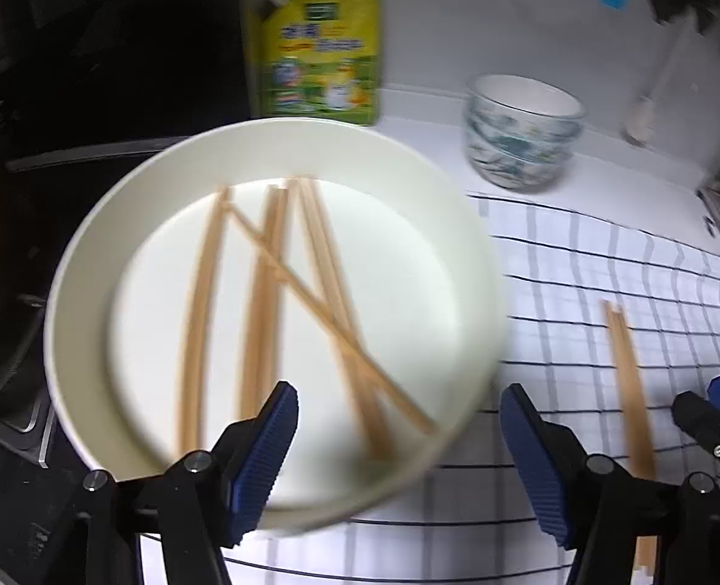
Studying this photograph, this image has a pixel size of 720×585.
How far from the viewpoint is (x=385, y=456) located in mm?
202

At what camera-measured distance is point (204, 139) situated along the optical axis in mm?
273

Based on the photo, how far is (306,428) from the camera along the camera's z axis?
212 mm

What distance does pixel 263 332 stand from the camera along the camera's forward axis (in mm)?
241

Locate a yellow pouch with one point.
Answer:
[324, 53]

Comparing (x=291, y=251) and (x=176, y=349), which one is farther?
(x=291, y=251)

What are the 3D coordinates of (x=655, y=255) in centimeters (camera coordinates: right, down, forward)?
(31.1, -4.0, 30.8)

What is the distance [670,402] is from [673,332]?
0.080 metres

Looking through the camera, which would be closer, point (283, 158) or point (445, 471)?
point (445, 471)

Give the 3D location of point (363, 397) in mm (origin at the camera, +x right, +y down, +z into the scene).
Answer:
(2, 63, 220)

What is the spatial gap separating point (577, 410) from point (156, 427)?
0.297 m

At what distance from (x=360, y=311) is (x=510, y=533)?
0.603ft

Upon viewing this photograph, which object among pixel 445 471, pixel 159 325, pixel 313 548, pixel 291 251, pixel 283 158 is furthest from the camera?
pixel 283 158

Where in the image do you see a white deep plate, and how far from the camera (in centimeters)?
(87, 262), 22.3 centimeters

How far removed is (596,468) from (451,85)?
1.449 feet

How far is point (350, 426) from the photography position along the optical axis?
0.699 feet

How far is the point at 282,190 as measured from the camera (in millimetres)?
312

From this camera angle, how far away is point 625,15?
0.852 ft

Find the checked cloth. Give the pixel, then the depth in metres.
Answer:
[615, 274], 0.313 metres

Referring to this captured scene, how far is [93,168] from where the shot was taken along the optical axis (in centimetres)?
38.1
